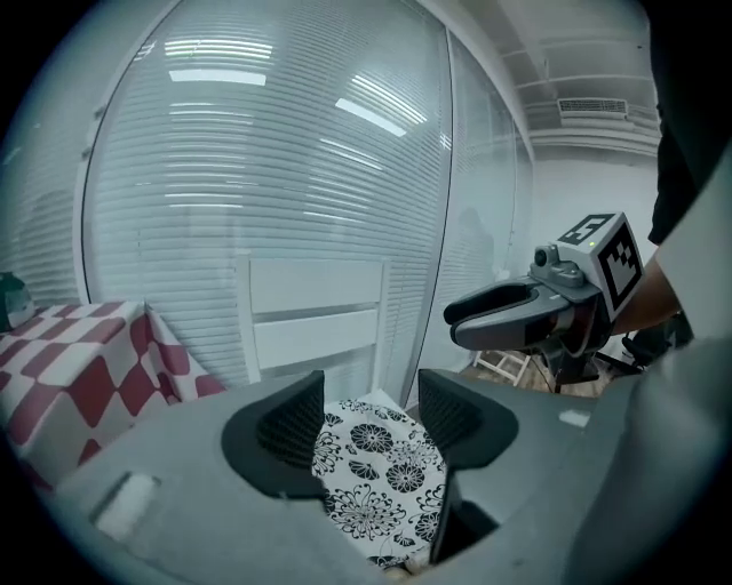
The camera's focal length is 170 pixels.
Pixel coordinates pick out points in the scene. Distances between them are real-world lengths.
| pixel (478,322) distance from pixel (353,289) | 32.1 cm |
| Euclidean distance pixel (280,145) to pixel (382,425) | 74.1 cm |
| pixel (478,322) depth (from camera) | 11.8 cm |
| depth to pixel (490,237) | 92.5 cm |
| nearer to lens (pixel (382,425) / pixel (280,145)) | pixel (280,145) |
